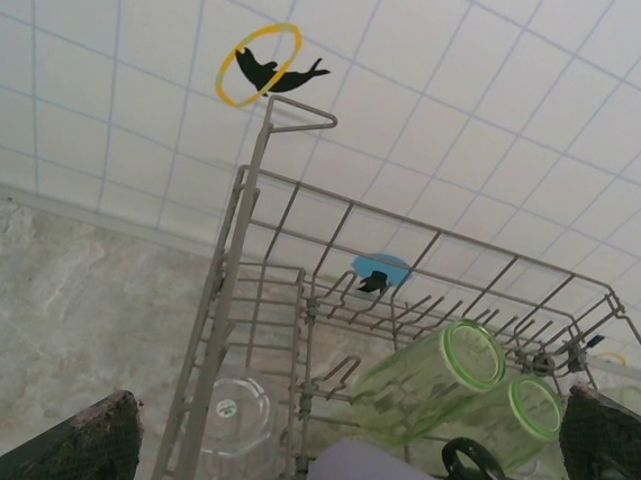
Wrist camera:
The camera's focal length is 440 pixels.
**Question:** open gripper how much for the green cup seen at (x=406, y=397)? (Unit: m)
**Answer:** The real-world width of the green cup seen at (x=406, y=397) is close to 0.068m.

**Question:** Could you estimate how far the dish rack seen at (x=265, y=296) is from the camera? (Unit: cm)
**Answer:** The estimated depth of the dish rack seen at (x=265, y=296) from the camera is 54.5cm.

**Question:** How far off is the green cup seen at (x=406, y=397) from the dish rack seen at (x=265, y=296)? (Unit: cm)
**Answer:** distance from the dish rack seen at (x=265, y=296) to the green cup seen at (x=406, y=397) is roughly 22.8cm

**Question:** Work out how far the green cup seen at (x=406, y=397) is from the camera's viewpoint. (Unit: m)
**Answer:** From the lens, the green cup seen at (x=406, y=397) is about 0.395m away.

